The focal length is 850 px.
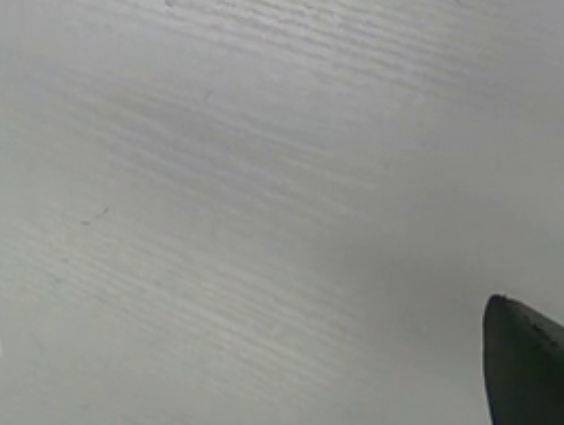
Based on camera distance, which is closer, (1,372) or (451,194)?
(451,194)

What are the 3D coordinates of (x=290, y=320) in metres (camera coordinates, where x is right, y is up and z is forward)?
(0.003, -0.037, 0.288)

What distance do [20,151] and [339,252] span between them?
124 mm

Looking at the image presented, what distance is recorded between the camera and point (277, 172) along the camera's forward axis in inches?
11.09

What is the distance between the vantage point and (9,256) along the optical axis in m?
0.32

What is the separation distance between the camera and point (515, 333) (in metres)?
0.13

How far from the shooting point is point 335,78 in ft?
0.89

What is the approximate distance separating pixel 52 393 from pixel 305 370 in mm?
102

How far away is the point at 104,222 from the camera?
304 mm

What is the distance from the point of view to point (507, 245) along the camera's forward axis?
0.26 meters

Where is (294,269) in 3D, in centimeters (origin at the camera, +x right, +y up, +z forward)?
(0.4, -1.9, 28.5)

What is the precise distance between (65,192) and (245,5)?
0.10 m

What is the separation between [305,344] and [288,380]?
15mm

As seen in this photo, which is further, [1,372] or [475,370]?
[1,372]

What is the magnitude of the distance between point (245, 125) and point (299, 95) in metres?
0.02

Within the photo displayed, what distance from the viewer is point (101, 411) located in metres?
0.32

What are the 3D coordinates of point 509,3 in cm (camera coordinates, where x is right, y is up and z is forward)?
(6.7, 6.2, 25.3)

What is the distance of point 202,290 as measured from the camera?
29.6cm

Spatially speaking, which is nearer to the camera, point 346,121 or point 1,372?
point 346,121

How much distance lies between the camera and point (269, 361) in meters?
0.29
